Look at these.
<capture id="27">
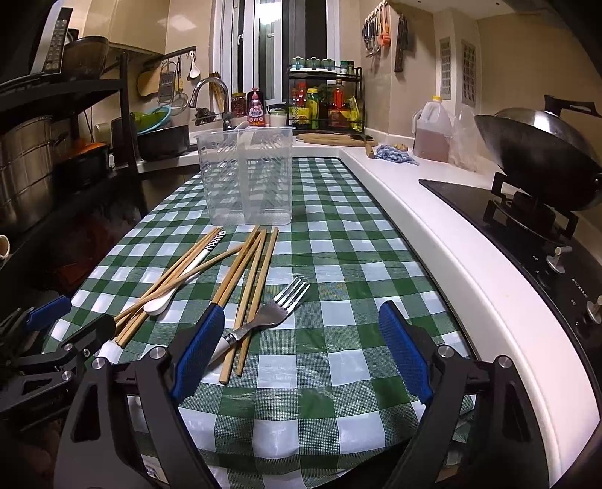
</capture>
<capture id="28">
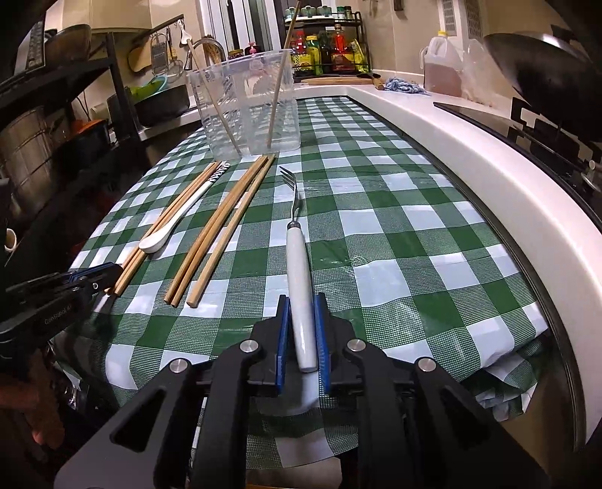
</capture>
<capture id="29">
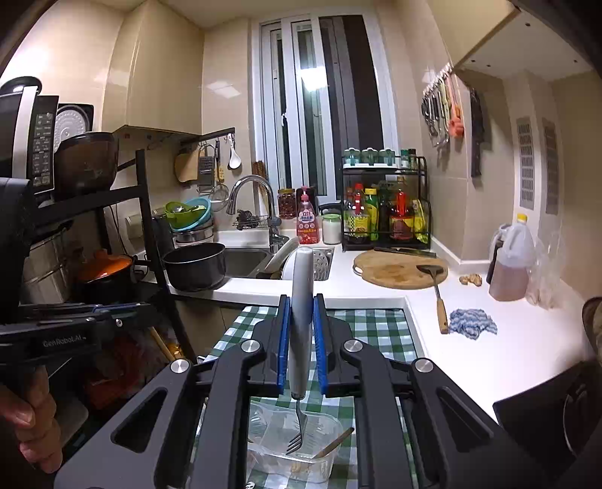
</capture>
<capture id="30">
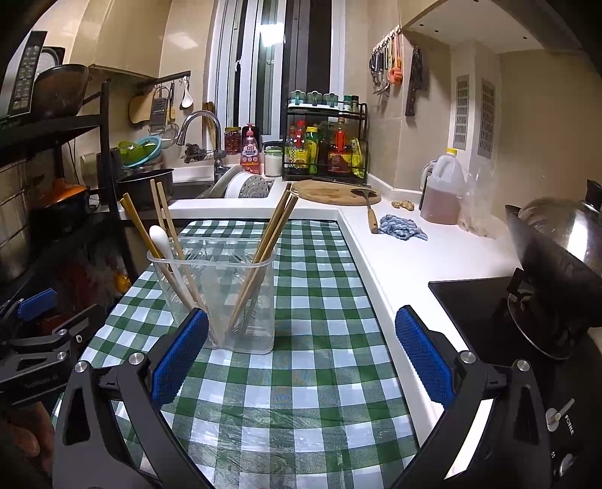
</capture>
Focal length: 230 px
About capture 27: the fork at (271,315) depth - 210 millimetres
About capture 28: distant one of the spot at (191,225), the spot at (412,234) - the spot at (191,225)
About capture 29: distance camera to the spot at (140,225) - 953 millimetres
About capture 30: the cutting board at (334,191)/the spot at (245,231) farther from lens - the cutting board at (334,191)
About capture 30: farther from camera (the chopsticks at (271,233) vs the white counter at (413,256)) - the white counter
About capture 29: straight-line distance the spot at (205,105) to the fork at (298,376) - 1445 millimetres
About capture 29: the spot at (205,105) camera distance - 1095 millimetres
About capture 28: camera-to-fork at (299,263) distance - 143 millimetres
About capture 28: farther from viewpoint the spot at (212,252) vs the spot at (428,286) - the spot at (212,252)
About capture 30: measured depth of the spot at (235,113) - 1153 millimetres
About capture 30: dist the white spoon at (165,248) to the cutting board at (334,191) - 679 millimetres
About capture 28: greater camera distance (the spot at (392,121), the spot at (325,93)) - the spot at (325,93)
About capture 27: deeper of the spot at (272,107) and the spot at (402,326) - the spot at (272,107)
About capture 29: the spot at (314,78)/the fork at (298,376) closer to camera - the fork at (298,376)
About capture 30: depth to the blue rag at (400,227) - 531 millimetres
